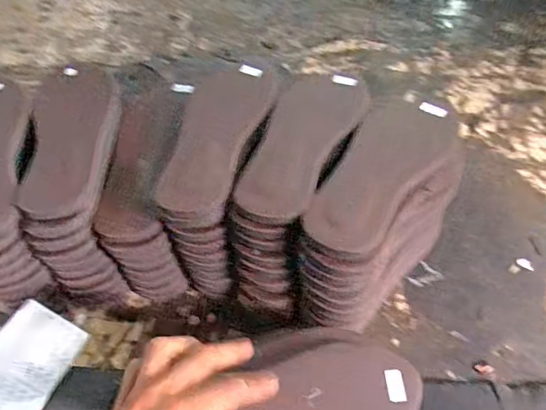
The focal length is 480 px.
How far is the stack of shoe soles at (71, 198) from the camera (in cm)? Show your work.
Edge pixels: (80, 67), (90, 297)
Real size ≈ 27.7 cm
Size in pixels = √((90 − 80)² + (297 − 67)²) = 230 px
Distance from the camera = focal length × real size / size in pixels = 480 × 27.7 / 230 = 57.8 cm
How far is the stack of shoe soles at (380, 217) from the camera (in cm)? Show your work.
Edge pixels: (450, 114), (314, 324)
Real size ≈ 26.8 cm
Size in pixels = √((450 − 314)² + (324 − 114)²) = 250 px
Distance from the camera = focal length × real size / size in pixels = 480 × 26.8 / 250 = 51.5 cm
